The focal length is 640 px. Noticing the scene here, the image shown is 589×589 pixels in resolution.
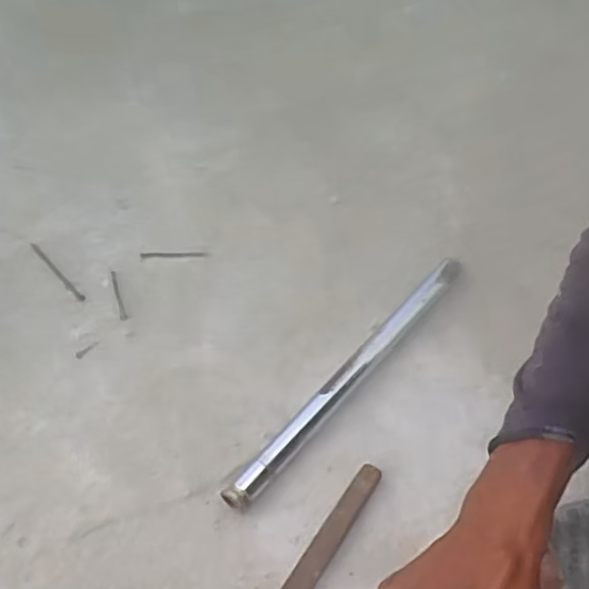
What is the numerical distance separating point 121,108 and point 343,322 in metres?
0.45

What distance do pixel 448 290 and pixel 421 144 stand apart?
0.28 m

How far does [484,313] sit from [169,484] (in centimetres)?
36.3

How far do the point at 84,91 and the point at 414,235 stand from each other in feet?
1.62

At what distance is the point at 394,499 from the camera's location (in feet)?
1.80

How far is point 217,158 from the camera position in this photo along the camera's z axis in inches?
34.27

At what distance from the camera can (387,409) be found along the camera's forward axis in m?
0.60

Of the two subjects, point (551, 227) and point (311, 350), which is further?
point (551, 227)

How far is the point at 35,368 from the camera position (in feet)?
2.16

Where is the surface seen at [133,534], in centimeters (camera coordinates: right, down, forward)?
(-13.8, 20.9, 53.6)

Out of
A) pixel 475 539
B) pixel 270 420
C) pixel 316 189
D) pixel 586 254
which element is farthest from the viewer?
pixel 316 189

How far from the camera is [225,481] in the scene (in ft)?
1.88

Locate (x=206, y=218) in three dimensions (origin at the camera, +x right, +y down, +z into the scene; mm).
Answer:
(-101, -83, 787)

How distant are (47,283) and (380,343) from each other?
0.37 m

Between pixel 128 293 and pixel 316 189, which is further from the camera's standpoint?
pixel 316 189

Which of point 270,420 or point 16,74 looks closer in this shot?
point 270,420

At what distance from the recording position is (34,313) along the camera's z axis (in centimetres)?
70.6

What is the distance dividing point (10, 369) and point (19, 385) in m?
0.02

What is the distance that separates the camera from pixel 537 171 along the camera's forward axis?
0.87 meters

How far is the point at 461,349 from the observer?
2.107 feet

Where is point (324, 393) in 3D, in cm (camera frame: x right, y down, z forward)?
(3.0, 9.7, 59.6)

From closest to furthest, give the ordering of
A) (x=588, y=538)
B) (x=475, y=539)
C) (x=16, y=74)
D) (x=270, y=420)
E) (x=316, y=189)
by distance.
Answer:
(x=475, y=539) → (x=588, y=538) → (x=270, y=420) → (x=316, y=189) → (x=16, y=74)

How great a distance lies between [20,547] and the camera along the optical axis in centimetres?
53.3
